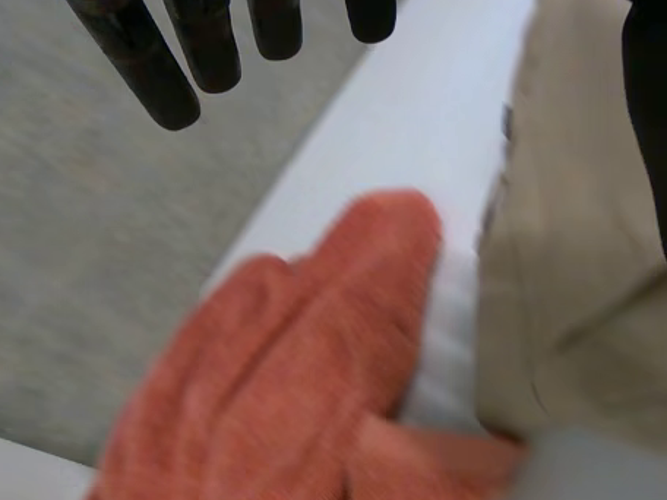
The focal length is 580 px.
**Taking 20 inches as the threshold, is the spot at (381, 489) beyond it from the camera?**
no

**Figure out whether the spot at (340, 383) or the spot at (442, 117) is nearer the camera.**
spot at (340, 383)

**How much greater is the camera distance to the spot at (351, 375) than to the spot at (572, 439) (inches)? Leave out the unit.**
3.0

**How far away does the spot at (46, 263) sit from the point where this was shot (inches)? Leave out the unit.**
21.9

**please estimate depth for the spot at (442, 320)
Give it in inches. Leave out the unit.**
11.2

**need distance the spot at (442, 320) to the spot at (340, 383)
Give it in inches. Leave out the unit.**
2.4

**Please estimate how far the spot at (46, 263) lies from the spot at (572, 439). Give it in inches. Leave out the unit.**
19.8

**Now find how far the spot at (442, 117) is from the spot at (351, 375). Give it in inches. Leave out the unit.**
8.1

